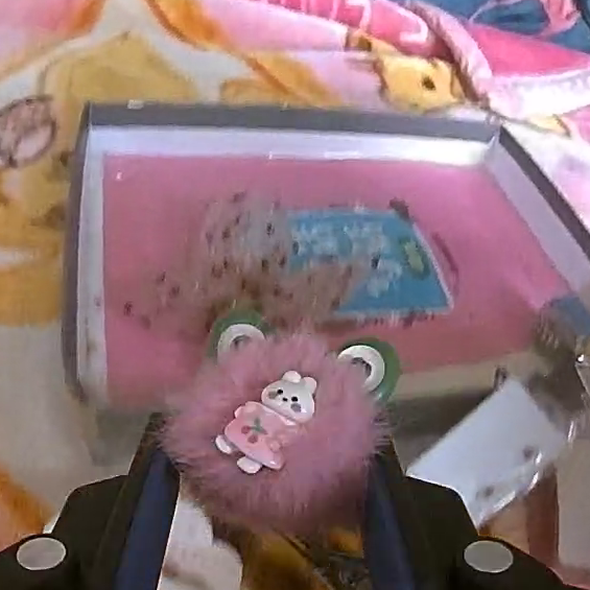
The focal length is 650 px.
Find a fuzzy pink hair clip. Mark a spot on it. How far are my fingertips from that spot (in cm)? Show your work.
Where the fingertips would meet: at (261, 448), depth ≈ 13.1 cm
Fuzzy pink hair clip: at (276, 432), depth ≈ 10.0 cm
Ahead = object depth - fingertip depth = 10.0 - 13.1 = -3.1 cm
Right of the fingertips ≈ 0.2 cm
Down from the fingertips ≈ -1.1 cm
Distance = sqrt(ahead^2 + right^2 + down^2) = sqrt((-3.1)^2 + 0.2^2 + (-1.1)^2) = 3.3 cm
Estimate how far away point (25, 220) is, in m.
0.349
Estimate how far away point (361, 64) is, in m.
0.525
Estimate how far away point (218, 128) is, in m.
0.410
